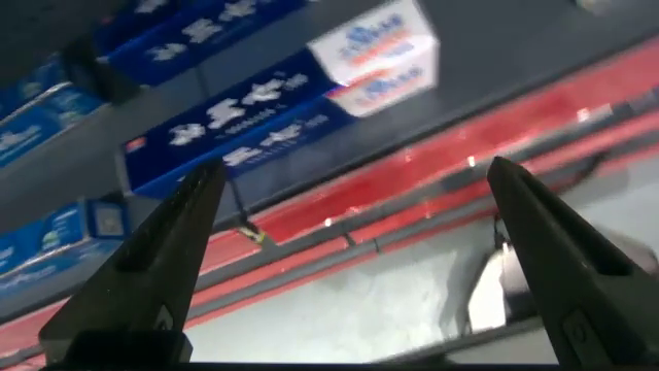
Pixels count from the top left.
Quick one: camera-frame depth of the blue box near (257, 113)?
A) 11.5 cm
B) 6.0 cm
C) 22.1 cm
C
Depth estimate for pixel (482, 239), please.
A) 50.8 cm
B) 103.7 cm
B
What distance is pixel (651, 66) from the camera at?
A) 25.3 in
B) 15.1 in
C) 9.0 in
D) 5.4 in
C
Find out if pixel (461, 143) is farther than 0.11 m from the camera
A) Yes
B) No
A
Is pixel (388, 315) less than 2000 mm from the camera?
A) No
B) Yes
B
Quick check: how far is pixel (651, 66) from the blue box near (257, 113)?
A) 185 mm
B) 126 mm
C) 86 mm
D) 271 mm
D
